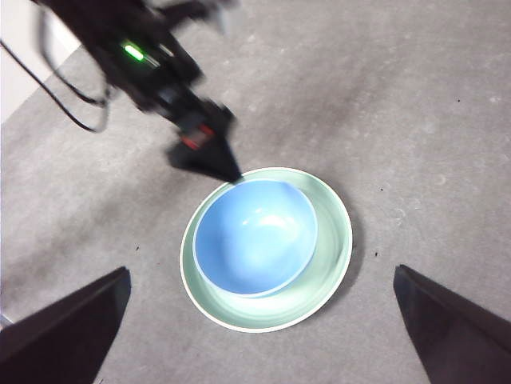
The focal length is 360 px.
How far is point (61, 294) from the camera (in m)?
0.468
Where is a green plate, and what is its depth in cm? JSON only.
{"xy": [267, 314], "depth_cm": 38.4}
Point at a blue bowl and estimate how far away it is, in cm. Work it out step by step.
Position in the image: (256, 234)
Edge pixels: (255, 180), (255, 296)
Size in pixels = 296 - 180 = 116 px
Real size ≈ 12.7 cm
Distance from the camera = focal length * real size / size in pixels = 360 * 12.7 / 116 = 39.4 cm
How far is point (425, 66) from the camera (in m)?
0.510
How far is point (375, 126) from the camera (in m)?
0.478
